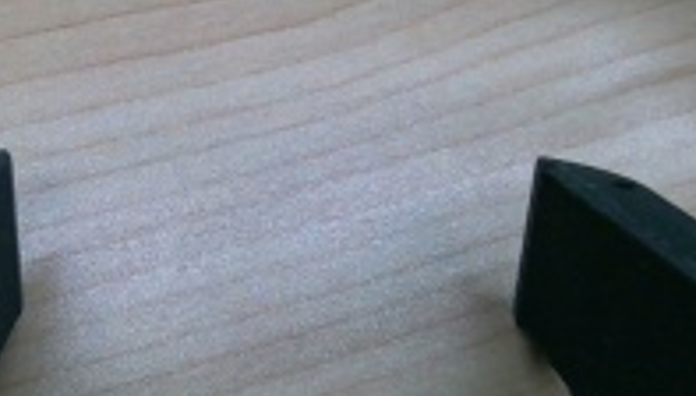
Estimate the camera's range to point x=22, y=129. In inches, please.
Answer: Point x=22, y=129 sits about 4.4 inches away.
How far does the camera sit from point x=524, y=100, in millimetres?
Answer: Roughly 131 millimetres from the viewpoint.
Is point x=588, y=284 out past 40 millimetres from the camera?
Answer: Yes
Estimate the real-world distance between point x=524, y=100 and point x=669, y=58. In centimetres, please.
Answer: My estimate is 2.8 centimetres.
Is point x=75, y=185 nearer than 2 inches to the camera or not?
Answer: No
